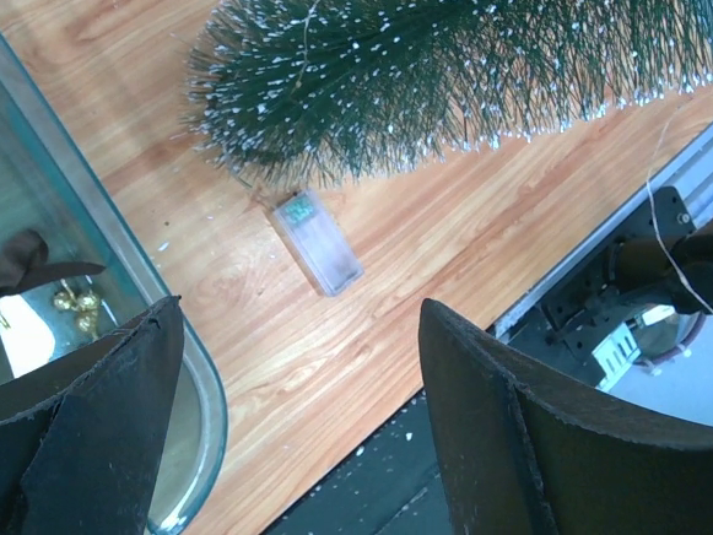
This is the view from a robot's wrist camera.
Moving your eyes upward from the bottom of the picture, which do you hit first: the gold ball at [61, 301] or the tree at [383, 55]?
The gold ball.

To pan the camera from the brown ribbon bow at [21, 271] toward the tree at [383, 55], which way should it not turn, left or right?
Left.

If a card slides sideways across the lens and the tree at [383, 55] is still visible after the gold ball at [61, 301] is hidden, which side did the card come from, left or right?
Left.

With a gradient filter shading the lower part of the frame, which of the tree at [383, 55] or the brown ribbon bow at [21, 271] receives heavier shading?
The brown ribbon bow.

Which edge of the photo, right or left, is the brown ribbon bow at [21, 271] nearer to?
Left.

